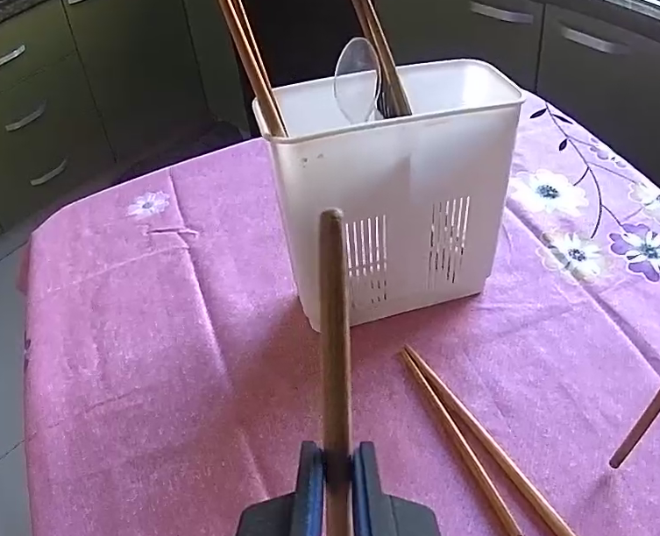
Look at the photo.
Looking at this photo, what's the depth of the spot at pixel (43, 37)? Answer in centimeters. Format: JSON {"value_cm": 137.5}
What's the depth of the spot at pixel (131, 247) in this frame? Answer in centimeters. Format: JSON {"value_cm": 46.1}
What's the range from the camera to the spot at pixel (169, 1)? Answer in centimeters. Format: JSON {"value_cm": 160.9}
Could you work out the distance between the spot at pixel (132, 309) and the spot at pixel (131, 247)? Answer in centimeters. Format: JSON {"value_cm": 8.0}
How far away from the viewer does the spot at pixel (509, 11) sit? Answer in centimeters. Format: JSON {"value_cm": 83.0}
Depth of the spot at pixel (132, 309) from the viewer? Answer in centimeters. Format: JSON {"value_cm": 40.5}
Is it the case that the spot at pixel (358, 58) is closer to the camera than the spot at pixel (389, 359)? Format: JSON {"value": true}
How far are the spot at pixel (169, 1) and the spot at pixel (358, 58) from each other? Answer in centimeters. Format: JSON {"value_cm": 163.0}
